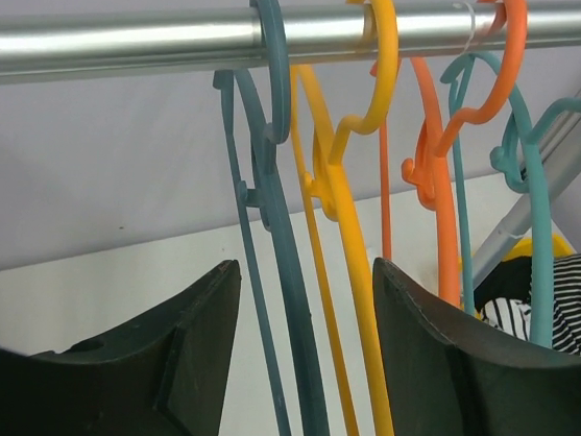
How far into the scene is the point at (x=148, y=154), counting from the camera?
56.7 cm, roughly.
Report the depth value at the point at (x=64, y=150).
The point at (x=64, y=150) sits about 52.1 cm away.
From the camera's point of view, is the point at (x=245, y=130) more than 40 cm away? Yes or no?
Yes.
